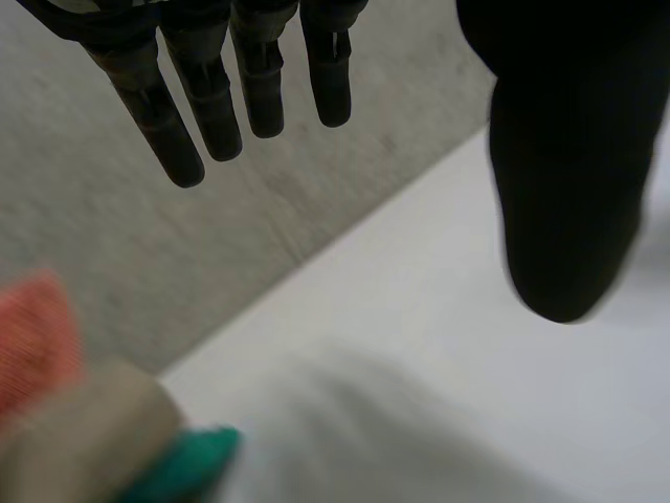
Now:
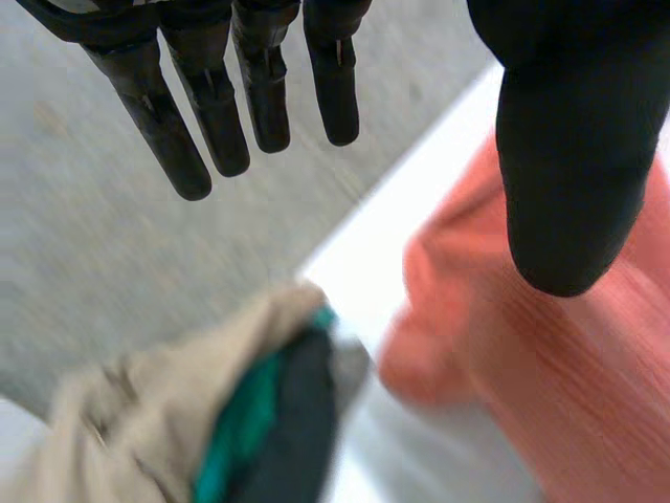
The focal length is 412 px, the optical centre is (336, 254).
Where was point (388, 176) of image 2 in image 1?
[345, 237]
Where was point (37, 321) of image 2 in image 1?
out of view
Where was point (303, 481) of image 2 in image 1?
out of view
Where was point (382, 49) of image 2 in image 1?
[359, 86]
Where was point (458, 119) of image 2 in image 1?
[438, 184]
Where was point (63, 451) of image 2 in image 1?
out of view
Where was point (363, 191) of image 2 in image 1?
[311, 251]
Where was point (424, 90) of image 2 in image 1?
[400, 145]
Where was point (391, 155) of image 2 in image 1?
[351, 212]
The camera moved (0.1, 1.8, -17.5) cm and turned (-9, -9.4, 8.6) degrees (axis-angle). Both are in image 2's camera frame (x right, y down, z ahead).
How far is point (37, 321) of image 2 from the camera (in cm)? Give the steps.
Match in image 1: out of view, so can't triangulate
Depth by eye ≈ 57.0 cm
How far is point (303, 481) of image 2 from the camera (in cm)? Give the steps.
Match in image 1: out of view, so can't triangulate
Depth by eye ≈ 26.1 cm
